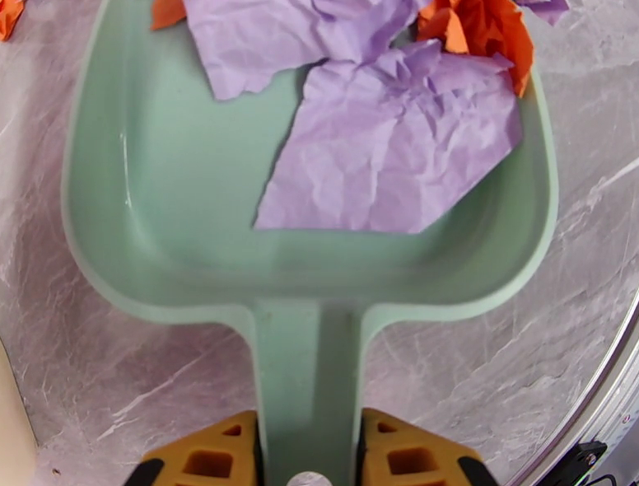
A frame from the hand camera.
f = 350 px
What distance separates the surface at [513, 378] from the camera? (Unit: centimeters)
14.8 cm, roughly.

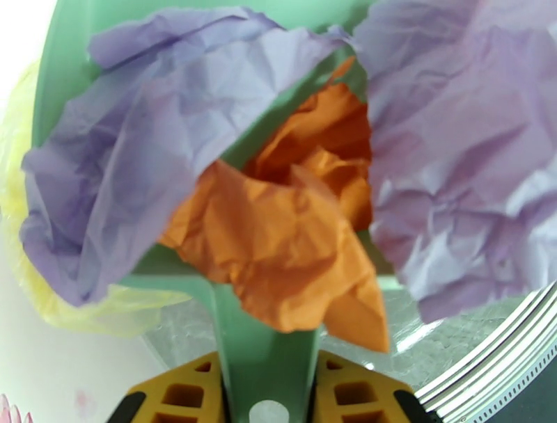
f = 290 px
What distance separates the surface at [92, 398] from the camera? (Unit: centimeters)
33.4 cm, roughly.

